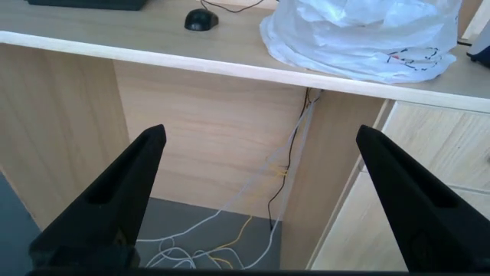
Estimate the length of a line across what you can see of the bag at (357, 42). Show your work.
Actual size ≈ 25.3 cm
Edge pixels: (263, 42), (456, 42)
Apparent size = 456 - 263 = 193 px
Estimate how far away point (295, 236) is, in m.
0.823
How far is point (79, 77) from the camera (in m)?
0.742
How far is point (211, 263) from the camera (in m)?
1.059
